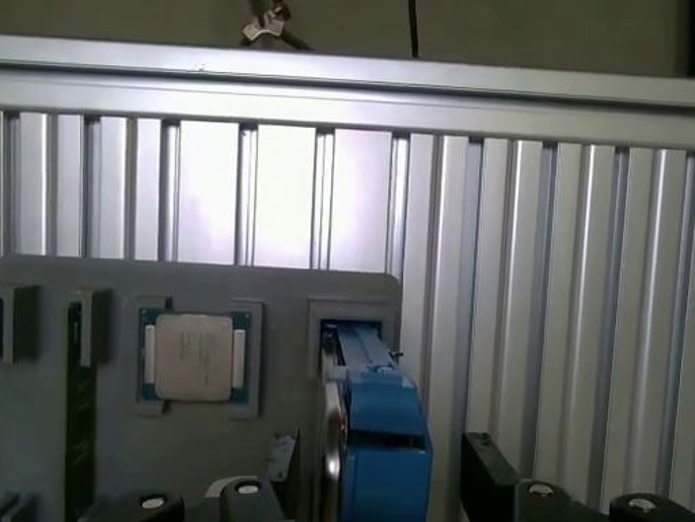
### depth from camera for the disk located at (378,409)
0.127 m.

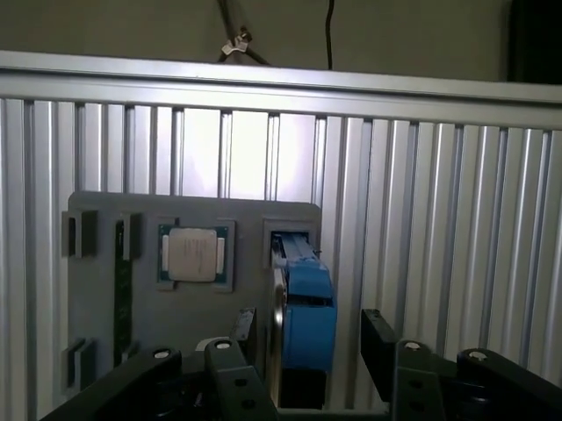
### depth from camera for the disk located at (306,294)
0.137 m.

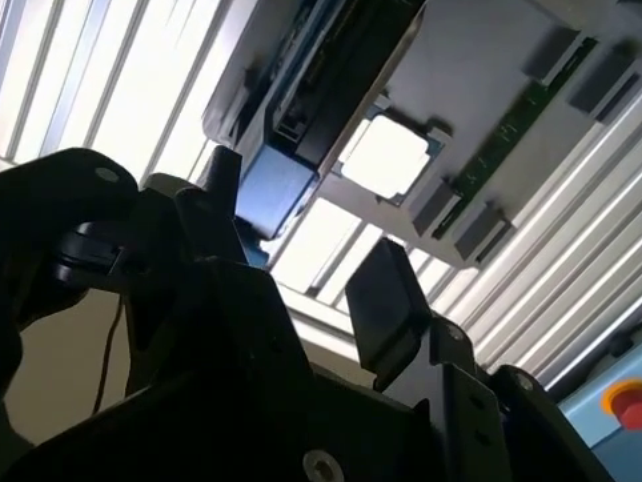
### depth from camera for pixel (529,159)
0.331 m.

